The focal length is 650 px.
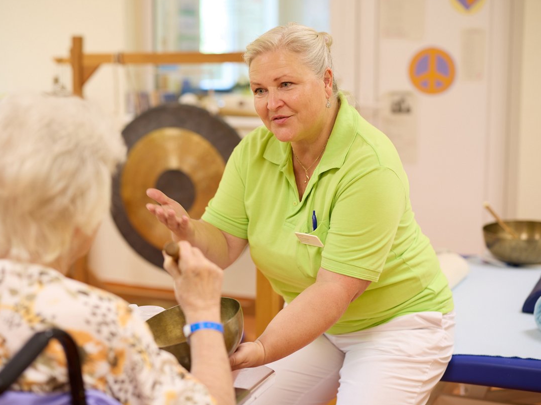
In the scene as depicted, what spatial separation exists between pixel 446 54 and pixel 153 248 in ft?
5.79

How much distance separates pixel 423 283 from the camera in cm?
154

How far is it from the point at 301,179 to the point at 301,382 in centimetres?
49

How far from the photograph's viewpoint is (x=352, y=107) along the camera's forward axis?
5.16ft

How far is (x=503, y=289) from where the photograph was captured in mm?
2098

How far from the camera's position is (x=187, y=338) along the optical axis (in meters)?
1.00

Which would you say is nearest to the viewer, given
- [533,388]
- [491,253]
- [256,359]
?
[256,359]

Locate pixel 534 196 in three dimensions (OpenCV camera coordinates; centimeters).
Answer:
(124, -3, 311)

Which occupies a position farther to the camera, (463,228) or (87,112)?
(463,228)

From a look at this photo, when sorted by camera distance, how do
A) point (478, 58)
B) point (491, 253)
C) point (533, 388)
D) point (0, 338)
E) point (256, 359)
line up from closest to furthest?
point (0, 338)
point (256, 359)
point (533, 388)
point (491, 253)
point (478, 58)

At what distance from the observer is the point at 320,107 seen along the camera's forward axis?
1489 mm

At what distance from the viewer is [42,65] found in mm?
3858

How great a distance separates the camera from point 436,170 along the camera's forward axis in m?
3.31

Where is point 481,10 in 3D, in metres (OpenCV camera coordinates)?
(1.01, -0.92, 3.16)

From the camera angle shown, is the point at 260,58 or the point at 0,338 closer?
the point at 0,338

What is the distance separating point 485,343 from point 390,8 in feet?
6.77

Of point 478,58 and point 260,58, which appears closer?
point 260,58

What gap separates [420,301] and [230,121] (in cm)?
208

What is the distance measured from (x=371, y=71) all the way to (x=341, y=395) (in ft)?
7.20

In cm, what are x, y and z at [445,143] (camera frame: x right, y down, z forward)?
(87, -29, 327)

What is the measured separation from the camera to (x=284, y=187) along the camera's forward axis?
1.56 m

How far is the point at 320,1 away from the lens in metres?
3.43

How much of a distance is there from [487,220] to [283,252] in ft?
6.73
